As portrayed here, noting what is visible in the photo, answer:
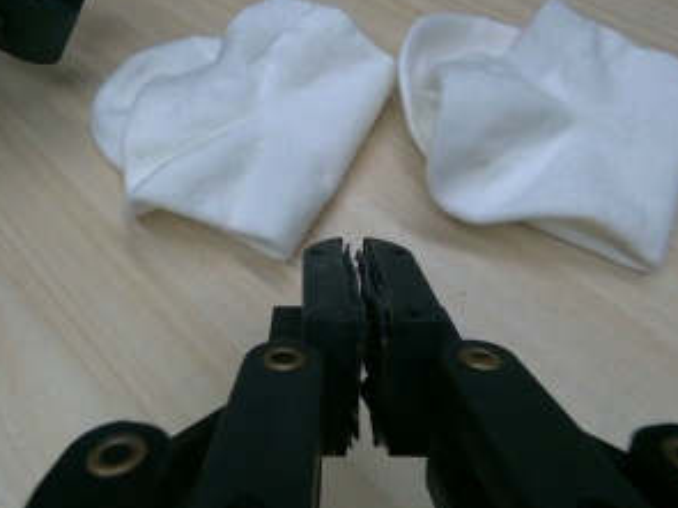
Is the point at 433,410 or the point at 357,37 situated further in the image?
the point at 357,37

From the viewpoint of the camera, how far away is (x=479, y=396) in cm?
5.9

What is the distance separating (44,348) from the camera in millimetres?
139

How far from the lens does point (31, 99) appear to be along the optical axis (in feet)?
0.616

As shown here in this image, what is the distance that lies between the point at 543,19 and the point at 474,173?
65 mm

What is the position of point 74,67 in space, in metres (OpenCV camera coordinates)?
(-0.108, -0.076, 0.196)

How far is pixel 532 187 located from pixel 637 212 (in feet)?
0.097

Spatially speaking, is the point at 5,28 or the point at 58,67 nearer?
the point at 5,28

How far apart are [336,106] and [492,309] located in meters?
0.079

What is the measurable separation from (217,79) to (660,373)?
0.509 ft

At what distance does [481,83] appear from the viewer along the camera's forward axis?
146 mm

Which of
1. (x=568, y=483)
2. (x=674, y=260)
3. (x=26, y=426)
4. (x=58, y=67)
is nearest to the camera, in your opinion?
(x=568, y=483)

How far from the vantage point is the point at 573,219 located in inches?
5.75

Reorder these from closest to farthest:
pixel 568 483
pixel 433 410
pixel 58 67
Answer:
pixel 568 483
pixel 433 410
pixel 58 67

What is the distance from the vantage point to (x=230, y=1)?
0.706ft

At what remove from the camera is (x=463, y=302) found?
14.6cm

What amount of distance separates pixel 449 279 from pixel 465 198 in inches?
0.95

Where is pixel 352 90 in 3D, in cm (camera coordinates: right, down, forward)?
(0.4, -5.3, 16.3)

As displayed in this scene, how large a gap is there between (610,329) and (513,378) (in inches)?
3.79

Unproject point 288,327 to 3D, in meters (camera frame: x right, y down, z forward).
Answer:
(-0.008, 0.012, 0.081)

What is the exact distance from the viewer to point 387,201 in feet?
0.535

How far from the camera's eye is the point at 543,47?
0.168 meters

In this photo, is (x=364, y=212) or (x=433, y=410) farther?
(x=364, y=212)
